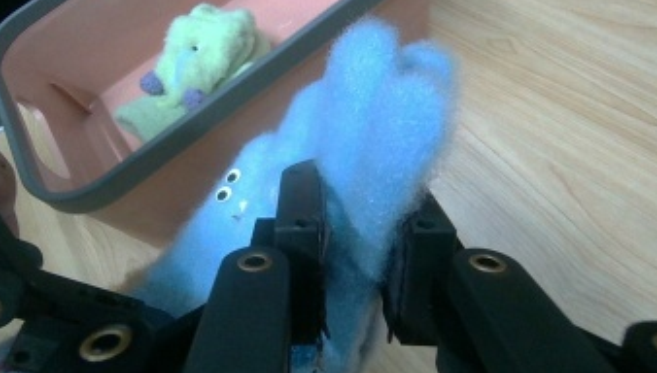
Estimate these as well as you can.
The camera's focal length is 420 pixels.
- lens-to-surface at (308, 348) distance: 8.2 centimeters
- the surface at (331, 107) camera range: 9.2 centimeters
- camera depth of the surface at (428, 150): 8.1 centimeters
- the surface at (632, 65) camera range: 25.5 centimeters
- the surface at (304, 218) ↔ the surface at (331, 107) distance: 2.8 centimeters
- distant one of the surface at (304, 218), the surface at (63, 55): The surface at (63, 55)
